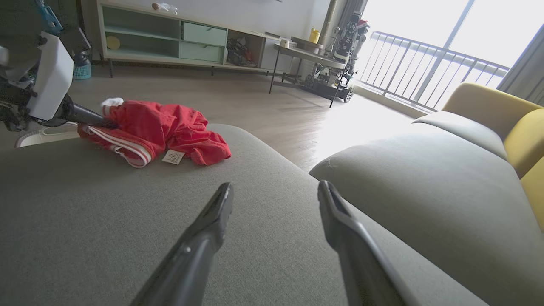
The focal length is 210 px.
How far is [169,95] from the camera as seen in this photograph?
62.82 inches

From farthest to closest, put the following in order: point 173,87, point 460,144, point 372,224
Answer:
point 173,87 → point 460,144 → point 372,224

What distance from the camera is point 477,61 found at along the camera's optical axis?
2.673 meters

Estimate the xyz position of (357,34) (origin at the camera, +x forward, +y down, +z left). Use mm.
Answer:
(2551, -1680, -1049)

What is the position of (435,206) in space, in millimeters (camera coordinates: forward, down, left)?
(458, 82, -363)

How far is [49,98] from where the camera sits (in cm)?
21.4

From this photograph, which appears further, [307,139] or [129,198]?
[307,139]

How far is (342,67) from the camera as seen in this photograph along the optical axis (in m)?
2.175

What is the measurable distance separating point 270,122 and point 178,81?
1.010m

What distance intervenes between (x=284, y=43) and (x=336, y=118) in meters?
0.942

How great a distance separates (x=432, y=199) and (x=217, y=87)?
79.92 inches

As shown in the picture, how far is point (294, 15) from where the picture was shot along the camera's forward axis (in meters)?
2.842

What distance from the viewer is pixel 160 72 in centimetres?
203.0

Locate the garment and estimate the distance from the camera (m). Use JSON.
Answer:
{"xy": [157, 127], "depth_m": 0.337}

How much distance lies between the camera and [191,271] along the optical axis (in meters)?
0.067

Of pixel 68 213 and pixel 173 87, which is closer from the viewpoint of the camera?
pixel 68 213

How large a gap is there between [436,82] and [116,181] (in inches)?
160.06

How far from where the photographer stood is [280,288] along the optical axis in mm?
206
